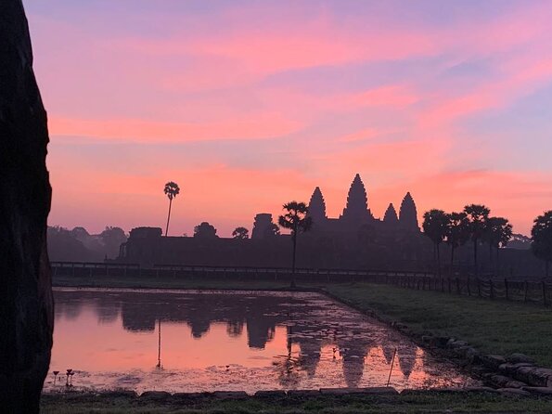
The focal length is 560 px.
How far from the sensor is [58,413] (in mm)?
7247

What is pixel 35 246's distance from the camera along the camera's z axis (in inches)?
187

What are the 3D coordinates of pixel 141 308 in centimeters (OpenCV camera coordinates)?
(-590, 446, 2483)

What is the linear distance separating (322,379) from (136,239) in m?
71.3

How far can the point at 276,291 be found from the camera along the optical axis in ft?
137

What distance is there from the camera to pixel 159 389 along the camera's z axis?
9.76 meters

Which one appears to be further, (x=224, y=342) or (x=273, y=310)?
(x=273, y=310)

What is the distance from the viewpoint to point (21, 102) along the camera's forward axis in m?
4.51

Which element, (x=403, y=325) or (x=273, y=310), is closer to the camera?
(x=403, y=325)

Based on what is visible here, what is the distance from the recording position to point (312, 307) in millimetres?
28341

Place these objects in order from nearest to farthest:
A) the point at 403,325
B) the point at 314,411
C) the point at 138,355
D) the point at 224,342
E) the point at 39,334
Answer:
the point at 39,334
the point at 314,411
the point at 138,355
the point at 224,342
the point at 403,325

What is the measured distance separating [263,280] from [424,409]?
153ft

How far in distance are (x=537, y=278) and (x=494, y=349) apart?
127 ft

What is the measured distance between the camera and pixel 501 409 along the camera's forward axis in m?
7.26

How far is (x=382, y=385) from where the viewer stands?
1017cm

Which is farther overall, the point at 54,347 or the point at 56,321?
the point at 56,321

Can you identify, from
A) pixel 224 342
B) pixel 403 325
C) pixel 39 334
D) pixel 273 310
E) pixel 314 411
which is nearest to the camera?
pixel 39 334

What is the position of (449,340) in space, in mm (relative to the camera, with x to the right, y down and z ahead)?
(4535, 3479, 14613)

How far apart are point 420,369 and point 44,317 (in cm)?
889

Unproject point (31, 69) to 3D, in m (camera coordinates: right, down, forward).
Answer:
(-2.07, -1.16, 4.80)

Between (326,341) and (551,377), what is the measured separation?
25.1 feet

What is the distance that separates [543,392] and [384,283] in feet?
144

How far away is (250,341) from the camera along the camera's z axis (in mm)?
15903
